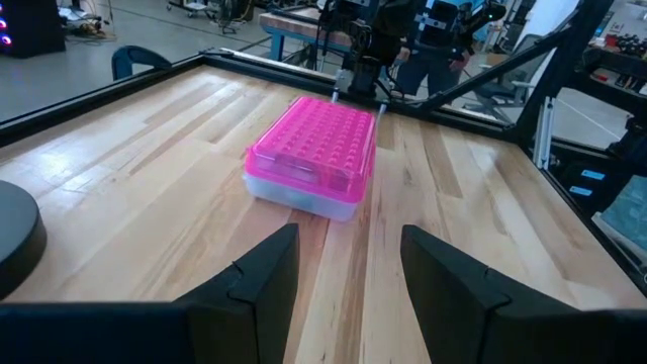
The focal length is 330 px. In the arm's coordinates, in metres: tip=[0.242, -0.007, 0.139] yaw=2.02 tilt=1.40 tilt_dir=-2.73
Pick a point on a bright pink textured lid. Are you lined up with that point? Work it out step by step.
Bright pink textured lid: pixel (313, 153)
Spot straight below the gripper: below the image
Gap right in the image ≈ -0.008 m
Gap up in the image ≈ 0.229 m
Image right, in the arm's axes = (cos(yaw), sin(yaw)) = (cos(2.02), sin(2.02)) = (-0.434, 0.901)
Image up, in the arm's axes = (-sin(yaw), cos(yaw)) = (-0.901, -0.434)
Move = gap right * image right + gap up * image up = -0.008 * (-0.434, 0.901) + 0.229 * (-0.901, -0.434) = (-0.203, -0.107) m
Target = tip + move = (0.242, -0.007) + (-0.203, -0.107) = (0.039, -0.114) m
Length of the move = sqrt((-0.203)^2 + (-0.107)^2) = 0.229 m
Lined up (within 0.02 m)? 0.229 >= 0.02, so no
